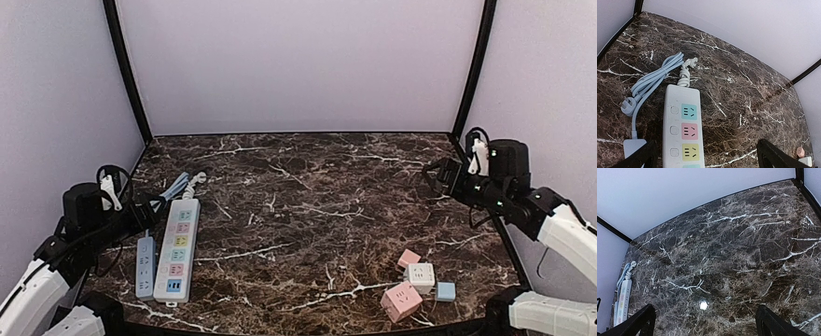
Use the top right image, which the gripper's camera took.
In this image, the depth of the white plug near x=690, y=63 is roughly 33.8cm.
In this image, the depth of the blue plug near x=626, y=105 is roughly 19.7cm.
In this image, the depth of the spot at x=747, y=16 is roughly 47.0cm.
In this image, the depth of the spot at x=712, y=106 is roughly 32.0cm.
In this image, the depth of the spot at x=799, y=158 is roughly 37.9cm.
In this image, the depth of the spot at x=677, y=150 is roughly 19.1cm.
